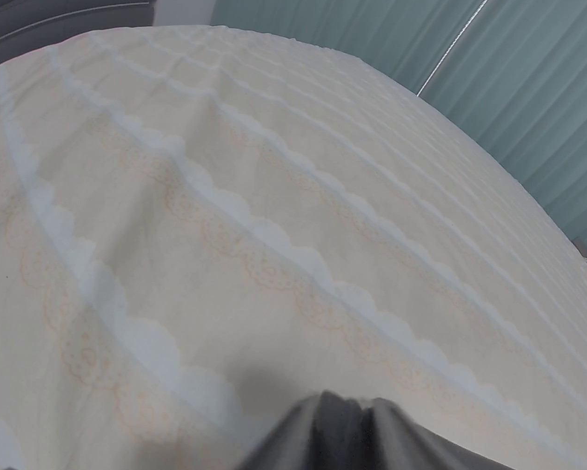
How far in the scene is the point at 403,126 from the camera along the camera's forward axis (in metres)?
0.390

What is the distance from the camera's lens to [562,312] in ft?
0.677

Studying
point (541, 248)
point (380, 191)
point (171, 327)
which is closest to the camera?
point (171, 327)

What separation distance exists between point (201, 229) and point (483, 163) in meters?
0.776

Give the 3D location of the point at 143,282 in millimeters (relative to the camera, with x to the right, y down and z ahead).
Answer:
(-63, 17, 94)

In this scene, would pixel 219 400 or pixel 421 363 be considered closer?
pixel 219 400

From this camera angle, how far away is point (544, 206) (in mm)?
957

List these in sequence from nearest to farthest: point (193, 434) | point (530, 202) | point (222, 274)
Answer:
point (193, 434), point (222, 274), point (530, 202)

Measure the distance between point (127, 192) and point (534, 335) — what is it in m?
0.342

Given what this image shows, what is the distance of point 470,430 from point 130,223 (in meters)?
0.203

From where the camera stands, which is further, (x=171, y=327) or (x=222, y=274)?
(x=222, y=274)

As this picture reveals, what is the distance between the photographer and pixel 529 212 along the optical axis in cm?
48.9

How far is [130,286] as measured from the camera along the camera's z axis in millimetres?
91

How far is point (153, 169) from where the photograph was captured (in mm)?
131

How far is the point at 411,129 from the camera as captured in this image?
40.3 centimetres

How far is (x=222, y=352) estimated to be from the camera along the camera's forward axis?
0.281 ft

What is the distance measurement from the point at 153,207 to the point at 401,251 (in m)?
0.152

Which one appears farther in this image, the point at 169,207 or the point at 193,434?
the point at 169,207

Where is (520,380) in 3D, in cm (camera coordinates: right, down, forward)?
(16.9, 10.6, 10.9)

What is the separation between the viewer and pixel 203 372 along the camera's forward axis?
0.079 metres

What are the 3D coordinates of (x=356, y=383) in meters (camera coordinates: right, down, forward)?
(0.026, 0.064, 0.089)

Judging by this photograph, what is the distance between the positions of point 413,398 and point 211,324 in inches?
3.91
